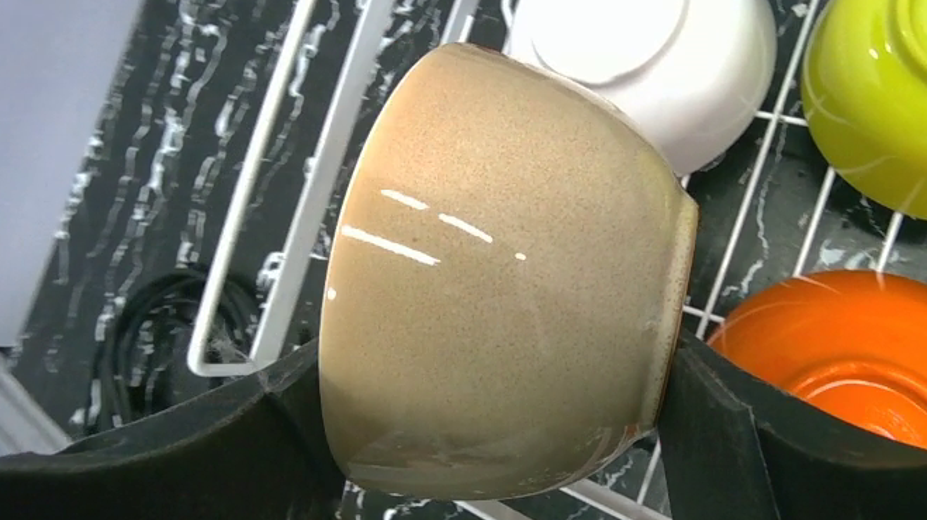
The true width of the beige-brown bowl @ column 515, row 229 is 6 cm.
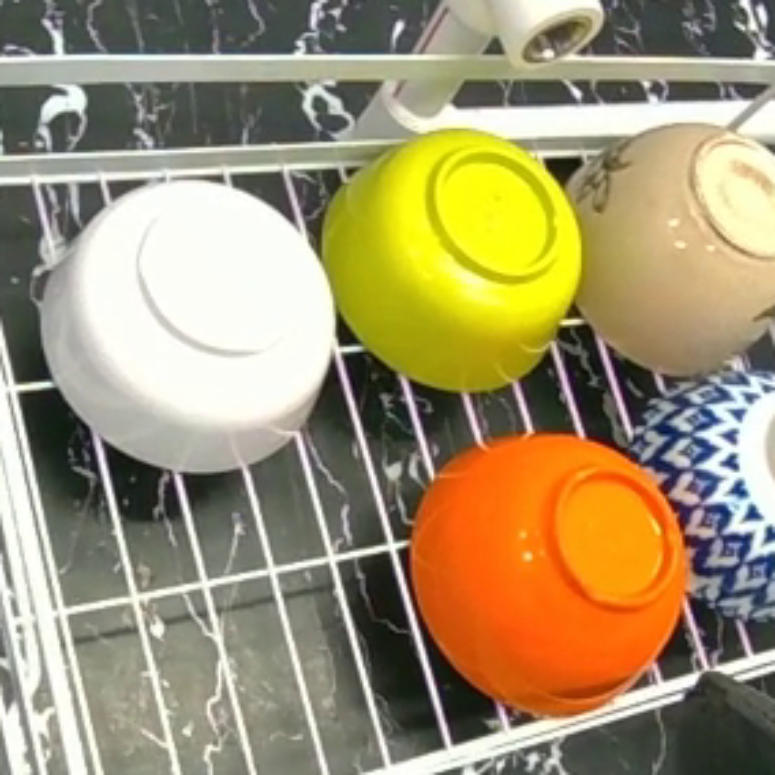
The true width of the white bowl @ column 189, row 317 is 10 cm.
